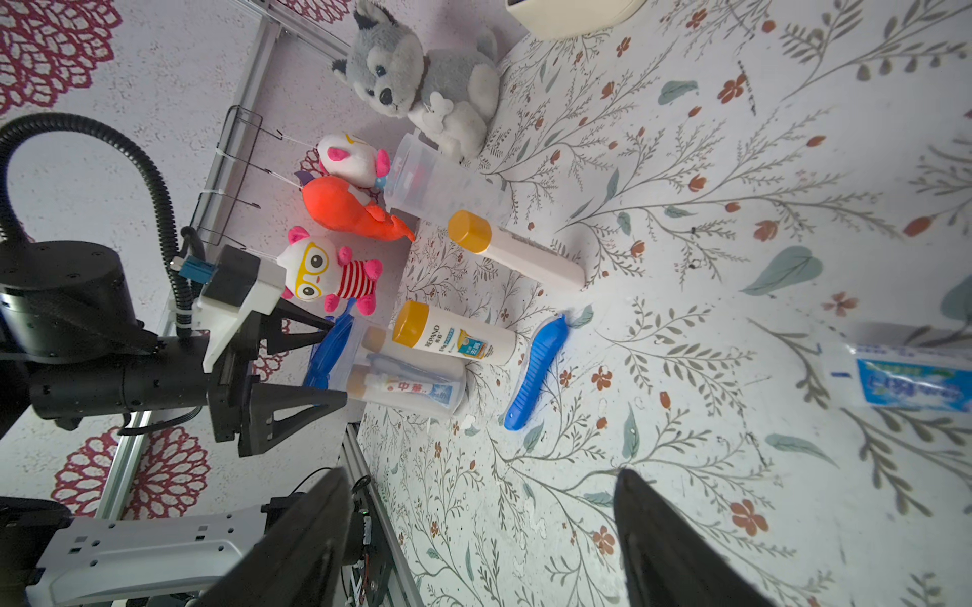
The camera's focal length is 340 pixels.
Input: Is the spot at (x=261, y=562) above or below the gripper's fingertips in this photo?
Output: below
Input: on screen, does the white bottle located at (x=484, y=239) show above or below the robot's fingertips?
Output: above
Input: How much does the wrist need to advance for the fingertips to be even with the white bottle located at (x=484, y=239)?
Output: 167 mm
